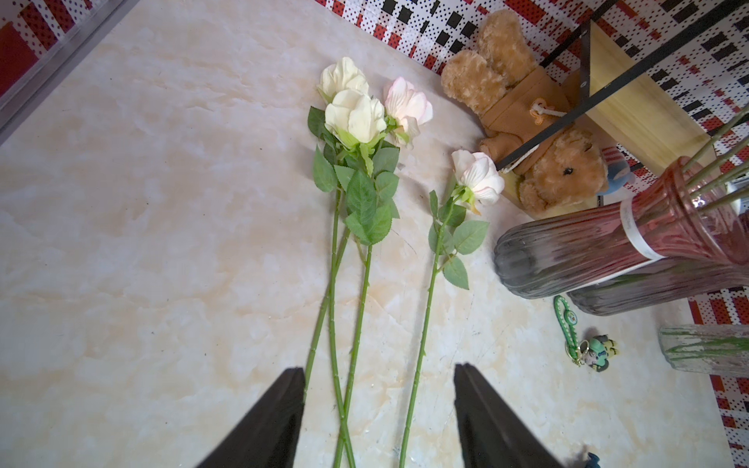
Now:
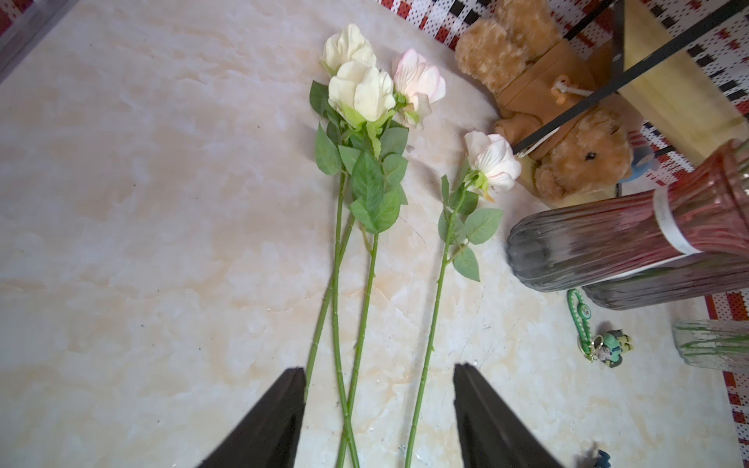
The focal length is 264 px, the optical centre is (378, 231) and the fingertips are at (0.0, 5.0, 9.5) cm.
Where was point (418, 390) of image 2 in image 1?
[411, 393]
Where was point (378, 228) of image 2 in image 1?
[371, 240]
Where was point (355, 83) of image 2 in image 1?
[349, 109]
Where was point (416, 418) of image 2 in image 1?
[410, 420]
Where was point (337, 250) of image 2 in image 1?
[333, 261]
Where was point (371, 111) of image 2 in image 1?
[364, 134]
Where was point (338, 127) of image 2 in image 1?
[334, 148]
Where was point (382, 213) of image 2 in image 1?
[375, 226]
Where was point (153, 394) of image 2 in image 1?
[162, 397]
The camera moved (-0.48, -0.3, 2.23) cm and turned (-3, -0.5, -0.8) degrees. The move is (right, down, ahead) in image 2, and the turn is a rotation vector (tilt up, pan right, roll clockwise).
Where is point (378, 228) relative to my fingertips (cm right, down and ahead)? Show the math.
Same point in image 1: (371, 240)
Lens distortion: small
With the camera's turn undone = (371, 240) rotated by (3, 0.5, 0.8) degrees = (373, 226)
Shift in x = 373 - 378 = -5 px, too small to triangulate
Depth by eye ≈ 28.7 cm
Right of the camera = (x - centre x) × depth / focal length = (378 - 378) × 28.7 / 264 = 0.0 cm
Down from the camera = (y - centre y) × depth / focal length = (228 - 231) × 28.7 / 264 = -0.3 cm
Offset = (right, down, depth) - fingertips = (0.0, -0.3, 28.7) - (0.0, 5.0, 9.5) = (0.0, -5.3, 19.2) cm
Between the fingers? no
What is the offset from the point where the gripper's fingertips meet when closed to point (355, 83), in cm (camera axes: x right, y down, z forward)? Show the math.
Same point in image 1: (349, 109)
Lens distortion: small
With the camera's turn undone = (349, 109) rotated by (3, 0.5, 0.8) degrees = (352, 92)
Shift in y = 92 - 83 = 9 px, too small to triangulate
Depth by eye ≈ 27.5 cm
Right of the camera ≈ -2.4 cm
Down from the camera ≈ -14.4 cm
Offset = (right, down, depth) - fingertips = (-2.4, -14.4, 27.5) - (0.0, 5.0, 9.5) = (-2.4, -19.4, 18.0) cm
Between the fingers? no
